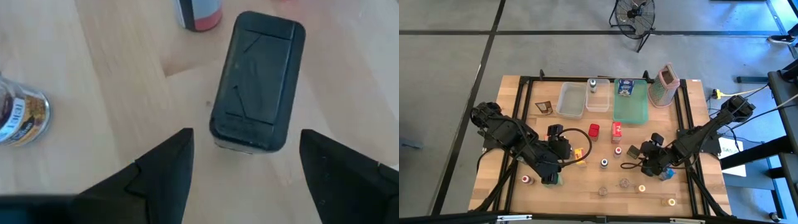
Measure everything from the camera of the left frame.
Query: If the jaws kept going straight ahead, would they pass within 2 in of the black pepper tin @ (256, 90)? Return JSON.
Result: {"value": true}
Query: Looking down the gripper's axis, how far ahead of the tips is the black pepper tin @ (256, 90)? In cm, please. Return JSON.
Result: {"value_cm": 0.7}
